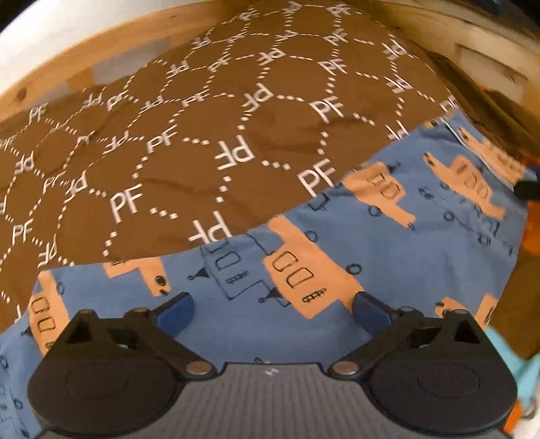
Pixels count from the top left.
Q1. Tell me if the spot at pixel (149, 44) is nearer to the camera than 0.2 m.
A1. No

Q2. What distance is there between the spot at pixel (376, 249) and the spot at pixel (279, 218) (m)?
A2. 0.078 m

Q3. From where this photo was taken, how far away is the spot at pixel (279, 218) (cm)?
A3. 19.6 cm

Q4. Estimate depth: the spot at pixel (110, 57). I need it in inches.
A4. 10.8 in

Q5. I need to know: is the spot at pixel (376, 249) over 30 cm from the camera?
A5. No

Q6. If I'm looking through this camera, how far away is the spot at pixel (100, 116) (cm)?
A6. 27.4 cm

